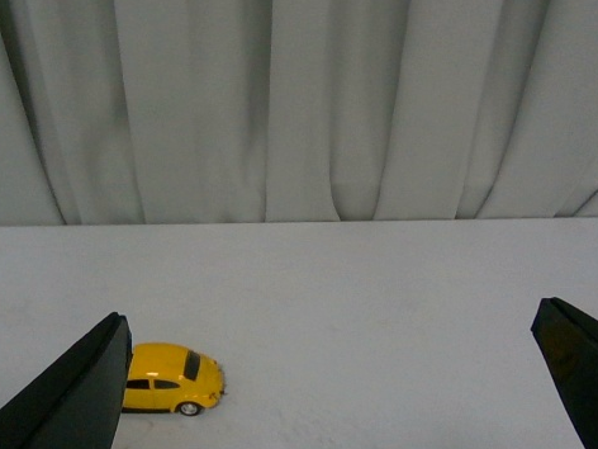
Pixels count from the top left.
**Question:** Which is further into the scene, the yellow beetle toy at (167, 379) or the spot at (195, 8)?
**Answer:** spot at (195, 8)

